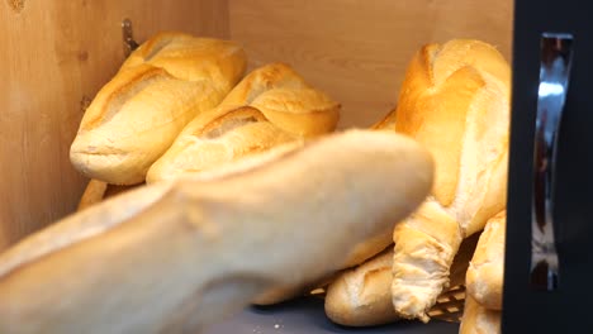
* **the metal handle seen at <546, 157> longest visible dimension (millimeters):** 165
